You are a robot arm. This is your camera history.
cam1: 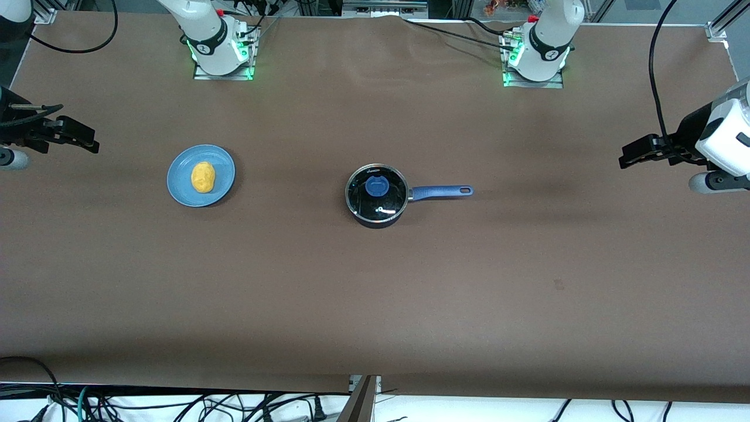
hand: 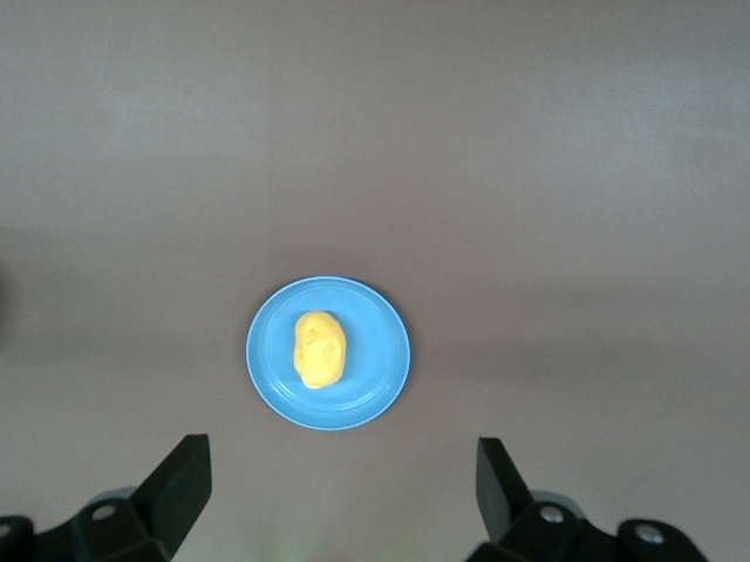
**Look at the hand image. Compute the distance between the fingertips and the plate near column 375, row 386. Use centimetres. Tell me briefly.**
Around 40.9 cm, I'd say.

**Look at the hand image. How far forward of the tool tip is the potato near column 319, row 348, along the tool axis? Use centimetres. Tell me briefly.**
The potato near column 319, row 348: 35.0 cm.

